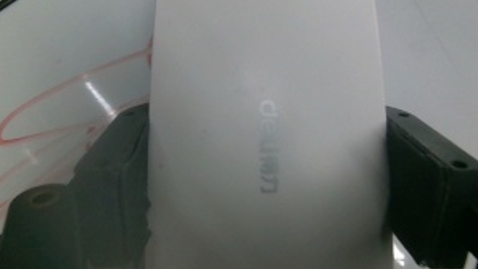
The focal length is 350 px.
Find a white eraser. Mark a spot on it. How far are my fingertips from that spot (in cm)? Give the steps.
Where the fingertips would meet: at (257, 126), depth ≈ 11.2 cm
White eraser: at (269, 192), depth ≈ 8.4 cm
Forward = object depth - fingertip depth = 8.4 - 11.2 = -2.8 cm
Right of the fingertips ≈ 0.1 cm
Down from the fingertips ≈ 1.4 cm
Total distance = √(forward² + right² + down²) = √((-2.8)² + 0.1² + 1.4²) = 3.1 cm
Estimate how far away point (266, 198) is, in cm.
8.3
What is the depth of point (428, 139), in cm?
7.7
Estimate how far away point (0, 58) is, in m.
0.119
